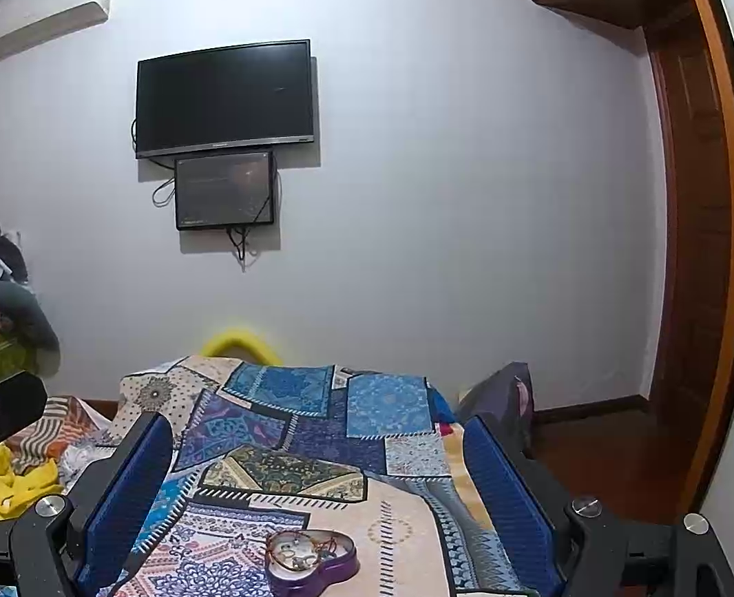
Work out which of point 598,46 and point 458,438 is closer to the camera.
Answer: Point 458,438.
Tell me how far it is between point 598,46 and point 275,420.
Answer: 7.3 feet.
From where the camera sits, does point 135,332 lie nearer than point 275,420? Write 1 for yes and 0 for no.
Answer: 0
I'm trying to tell which is farther from the camera, point 638,153 or point 292,25.
Answer: Point 638,153.
If I'm looking through this camera, how far away is point 51,379?
Answer: 5.4 feet.
Measure how far point 135,332 and point 51,379 are from each other.
Answer: 1.9 feet.
I want to know how far point 458,438 is from point 638,153.
Answer: 6.0 feet.
